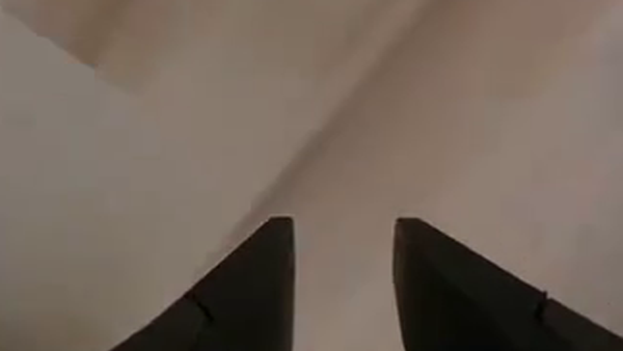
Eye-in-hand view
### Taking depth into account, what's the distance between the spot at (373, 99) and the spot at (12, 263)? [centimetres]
12.5 centimetres

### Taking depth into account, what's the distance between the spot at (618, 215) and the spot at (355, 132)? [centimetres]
9.7 centimetres

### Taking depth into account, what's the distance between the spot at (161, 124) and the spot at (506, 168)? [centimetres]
10.9 centimetres

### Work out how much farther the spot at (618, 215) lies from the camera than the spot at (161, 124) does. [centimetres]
3.3 centimetres

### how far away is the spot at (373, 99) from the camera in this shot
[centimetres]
18.7 centimetres

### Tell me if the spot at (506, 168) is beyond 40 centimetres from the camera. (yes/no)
no

